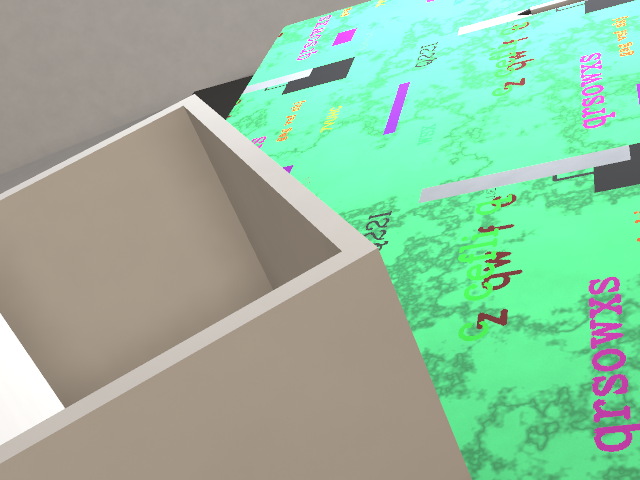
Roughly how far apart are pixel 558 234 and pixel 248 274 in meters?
0.228

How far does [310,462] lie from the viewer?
408 mm

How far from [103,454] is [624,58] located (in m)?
0.639

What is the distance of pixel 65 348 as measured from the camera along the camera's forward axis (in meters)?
0.657

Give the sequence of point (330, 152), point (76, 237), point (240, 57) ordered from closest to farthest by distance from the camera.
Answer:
1. point (76, 237)
2. point (330, 152)
3. point (240, 57)

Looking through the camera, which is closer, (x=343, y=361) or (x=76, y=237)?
(x=343, y=361)

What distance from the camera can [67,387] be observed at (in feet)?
2.194

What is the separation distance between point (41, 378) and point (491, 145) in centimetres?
41.1

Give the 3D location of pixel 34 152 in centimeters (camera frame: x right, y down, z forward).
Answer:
(-124.3, -38.1, 400.2)

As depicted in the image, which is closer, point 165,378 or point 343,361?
point 165,378

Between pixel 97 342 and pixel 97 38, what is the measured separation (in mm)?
3345

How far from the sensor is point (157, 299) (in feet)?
2.201

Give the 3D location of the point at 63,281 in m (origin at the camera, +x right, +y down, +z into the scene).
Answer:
(-0.178, 0.029, 0.639)

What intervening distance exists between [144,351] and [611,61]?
0.490m

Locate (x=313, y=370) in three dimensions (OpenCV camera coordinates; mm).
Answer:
(-3, 56, 391)

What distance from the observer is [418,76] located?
3.189 feet

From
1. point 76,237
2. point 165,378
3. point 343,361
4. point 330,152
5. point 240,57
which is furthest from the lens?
point 240,57

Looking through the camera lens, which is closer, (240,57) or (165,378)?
(165,378)

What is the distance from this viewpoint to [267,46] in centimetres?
388.5

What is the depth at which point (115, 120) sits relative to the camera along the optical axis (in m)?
3.971

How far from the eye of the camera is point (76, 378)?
0.669m

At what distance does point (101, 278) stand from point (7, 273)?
6.3 centimetres

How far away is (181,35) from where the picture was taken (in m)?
3.825
